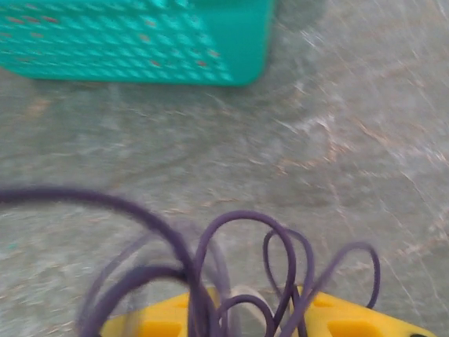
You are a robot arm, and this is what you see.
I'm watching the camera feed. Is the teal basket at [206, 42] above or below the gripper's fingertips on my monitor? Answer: above
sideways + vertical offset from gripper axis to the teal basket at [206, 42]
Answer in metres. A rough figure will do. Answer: left: 0.02 meters; up: 0.07 meters
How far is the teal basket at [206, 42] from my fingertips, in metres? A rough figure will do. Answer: 0.12 meters
